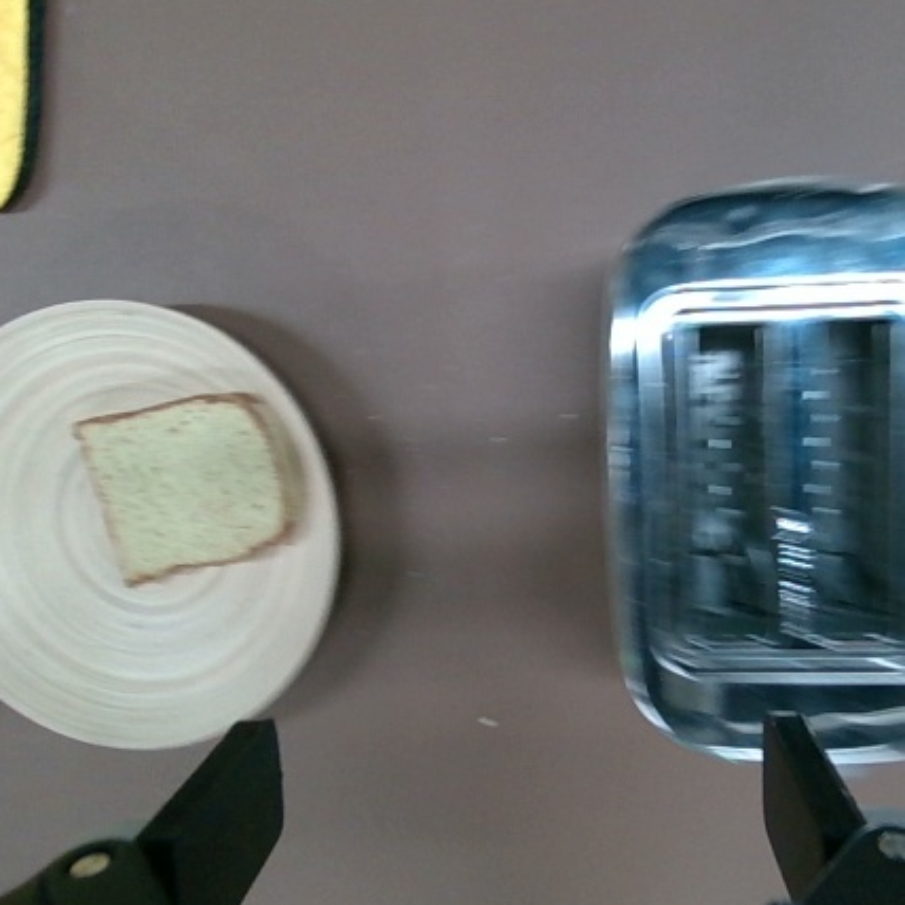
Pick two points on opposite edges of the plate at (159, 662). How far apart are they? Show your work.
Actual size: about 30.9 cm
Edge pixels: (122, 301), (122, 747)
Size in the image = 747 - 301 = 446 px
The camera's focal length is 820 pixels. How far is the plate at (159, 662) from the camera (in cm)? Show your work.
Distance = focal length * actual size / size in the image = 820 * 30.9 / 446 = 56.8 cm
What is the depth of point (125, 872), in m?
0.10
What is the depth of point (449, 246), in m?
0.53
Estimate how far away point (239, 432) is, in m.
0.53
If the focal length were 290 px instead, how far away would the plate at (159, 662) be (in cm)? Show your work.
Distance = focal length * actual size / size in the image = 290 * 30.9 / 446 = 20.1 cm
